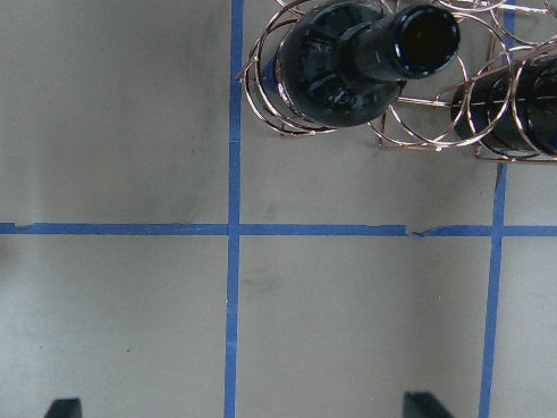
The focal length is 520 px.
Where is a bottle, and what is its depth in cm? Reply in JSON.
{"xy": [342, 65], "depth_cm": 26.4}
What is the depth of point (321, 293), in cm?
47.0
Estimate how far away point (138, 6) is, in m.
0.440
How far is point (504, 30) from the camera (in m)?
0.450
